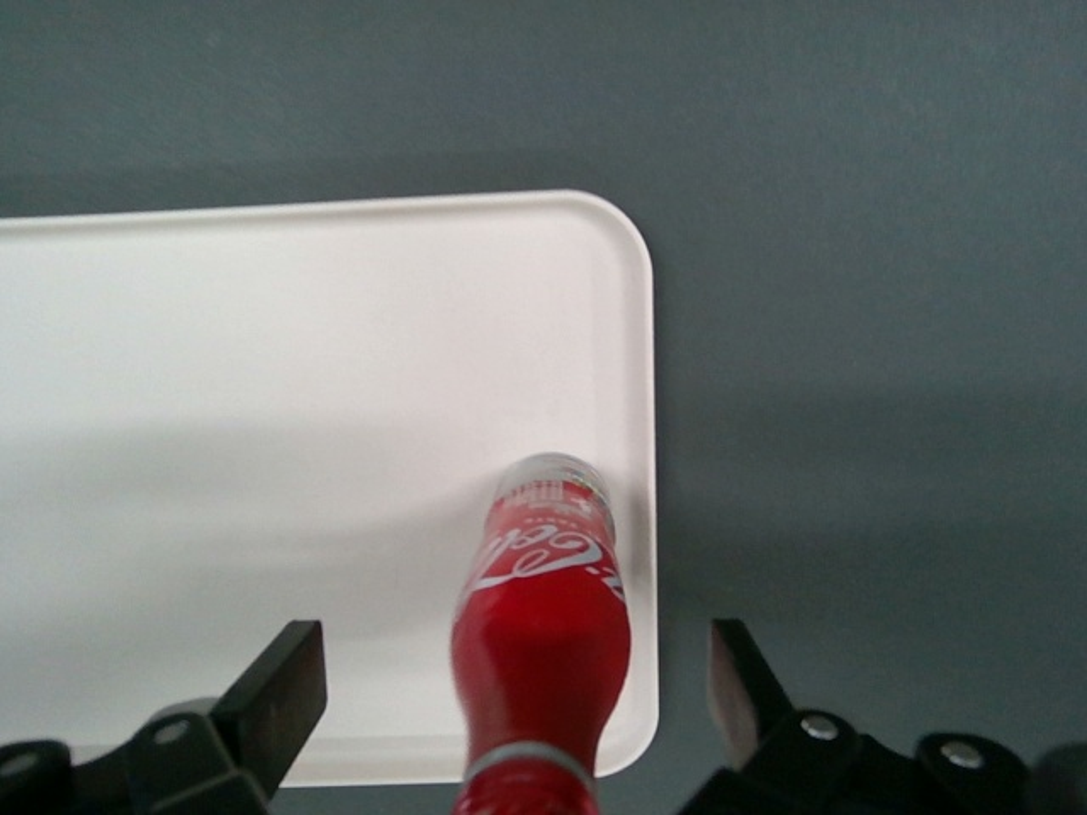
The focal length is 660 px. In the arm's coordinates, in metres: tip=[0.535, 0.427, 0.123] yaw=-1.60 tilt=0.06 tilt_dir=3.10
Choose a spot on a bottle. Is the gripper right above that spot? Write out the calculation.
Bottle: pixel (540, 627)
Where the gripper would land: (510, 632)
Error right in the picture ≈ 0.008 m
Error up in the picture ≈ 0.000 m
Picture right, in the arm's axes = (cos(yaw), sin(yaw)) = (cos(-1.60), sin(-1.60)) = (-0.029, -1.000)
Picture up, in the arm's axes = (-sin(yaw), cos(yaw)) = (1.000, -0.029)
Move = error right × picture right + error up × picture up = 0.008 × (-0.029, -1.000) + 0.000 × (1.000, -0.029) = (0.000, -0.008) m
Goal = tip + move = (0.535, 0.427) + (0.000, -0.008) = (0.535, 0.419) m
Distance to move = √(0.000² + (-0.008)²) = 0.008 m
Lined up (within 0.02 m)? 0.008 < 0.02, so yes
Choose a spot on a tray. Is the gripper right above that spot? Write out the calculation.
Tray: pixel (269, 406)
Where the gripper would land: (510, 632)
Error right in the picture ≈ -0.114 m
Error up in the picture ≈ 0.031 m
Picture right, in the arm's axes = (cos(yaw), sin(yaw)) = (cos(-1.60), sin(-1.60)) = (-0.029, -1.000)
Picture up, in the arm's axes = (-sin(yaw), cos(yaw)) = (1.000, -0.029)
Move = error right × picture right + error up × picture up = -0.114 × (-0.029, -1.000) + 0.031 × (1.000, -0.029) = (0.034, 0.113) m
Goal = tip + move = (0.535, 0.427) + (0.034, 0.113) = (0.569, 0.540) m
Distance to move = √(0.034² + 0.113²) = 0.118 m
Lined up (within 0.02 m)? 0.118 ≥ 0.02, so no
